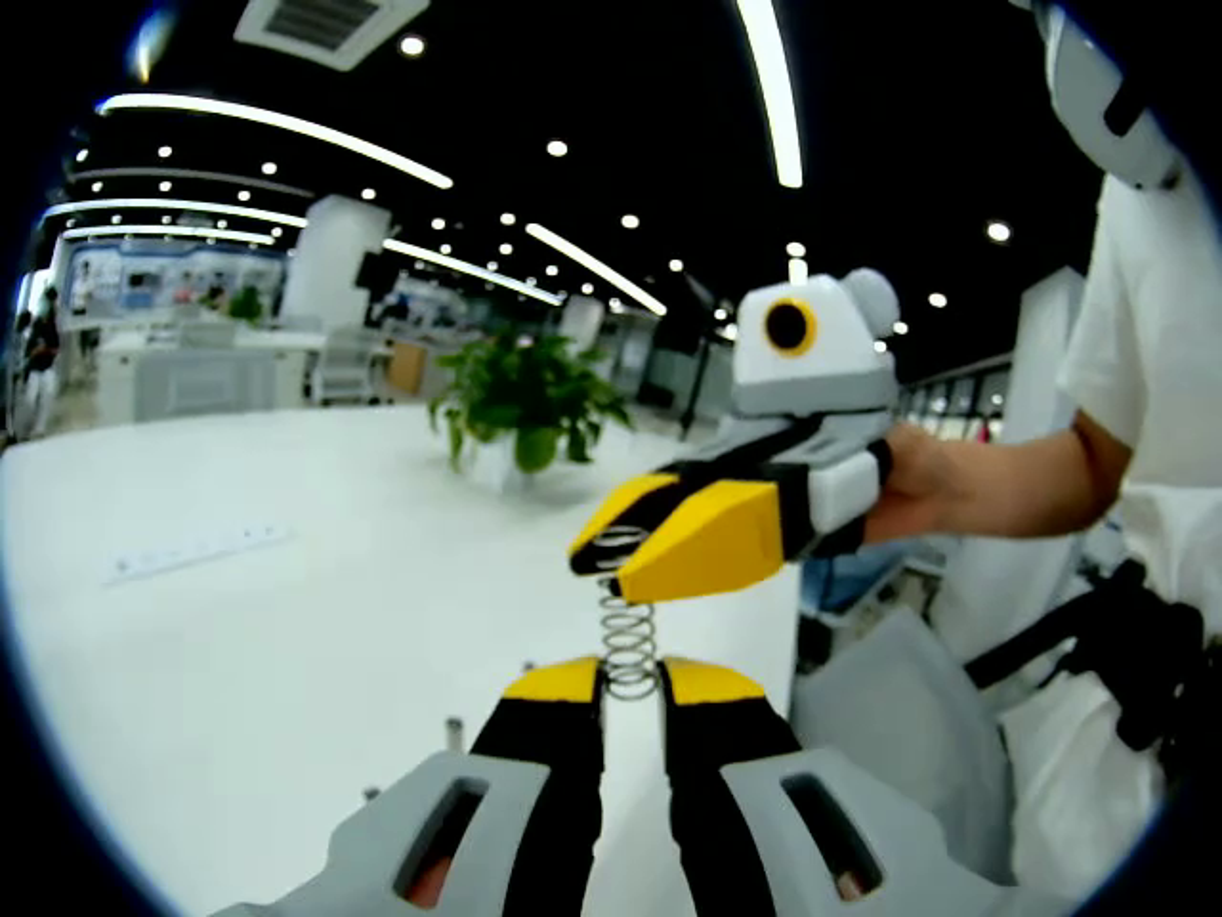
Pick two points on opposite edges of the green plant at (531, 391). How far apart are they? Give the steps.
Actual span ≈ 22.6 cm
Opposite edges: (528, 472), (533, 341)
Span in pixels = √((533 − 528)² + (472 − 341)²) = 131 px
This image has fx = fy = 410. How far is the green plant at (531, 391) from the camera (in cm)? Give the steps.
Depth = focal length × actual span ÷ span in pixels = 410 × 22.6 ÷ 131 = 70.7 cm
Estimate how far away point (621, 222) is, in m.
4.130
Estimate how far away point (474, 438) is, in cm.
70.2
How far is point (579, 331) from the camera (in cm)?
553.0
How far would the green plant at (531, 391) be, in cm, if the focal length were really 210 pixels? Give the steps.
Depth = focal length × actual span ÷ span in pixels = 210 × 22.6 ÷ 131 = 36.2 cm
